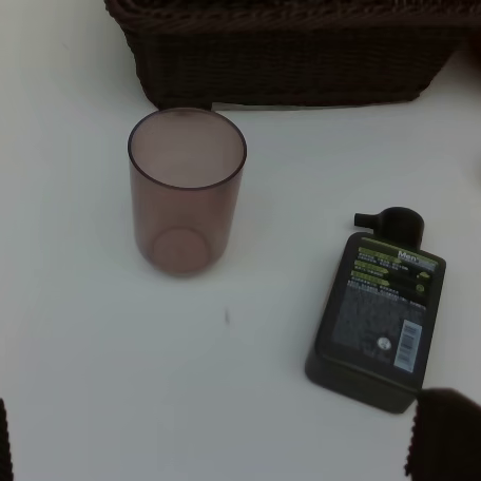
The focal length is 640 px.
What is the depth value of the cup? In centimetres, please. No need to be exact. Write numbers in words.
Thirty-five centimetres.
